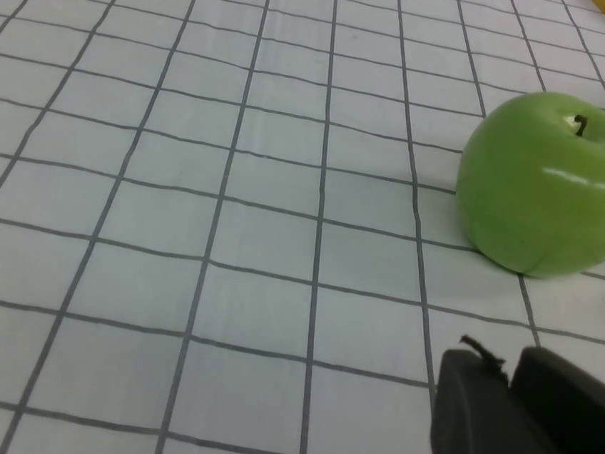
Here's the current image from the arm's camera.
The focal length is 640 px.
**From the camera, how far is point (270, 415)? Answer in millimeters. No need to be exact. Tell me briefly.**
Estimated at 224 mm.

**Point (384, 73) — depth? Answer in millimeters. No need to be exact. Answer in a sentence.**
It's about 412 mm away.

**Point (56, 250) further away than point (3, 342)? Write 1 for yes and 0 for no.**
1

**Calculate the distance from point (258, 306) to point (384, 73). Answer in millimeters. No need to be exact. Answer in a sentence.**
The distance is about 213 mm.

**What is the distance between the camera and point (207, 335)? Answer in millimeters. No need to be exact. Tell me briefly.**
240 mm or so.

